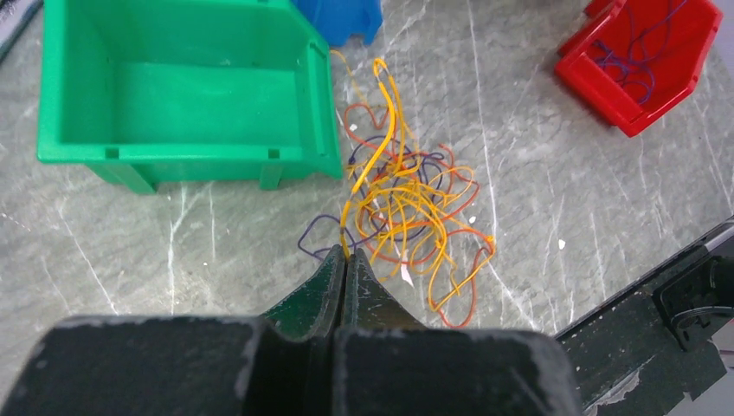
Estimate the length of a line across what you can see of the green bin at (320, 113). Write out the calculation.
Physical span ≈ 18.4 cm
Opposite edges: (41, 96), (332, 96)
Apparent span = 332 − 41 = 291 px
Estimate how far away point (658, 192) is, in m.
0.444
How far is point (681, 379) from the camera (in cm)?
38.7
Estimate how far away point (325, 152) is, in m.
0.284
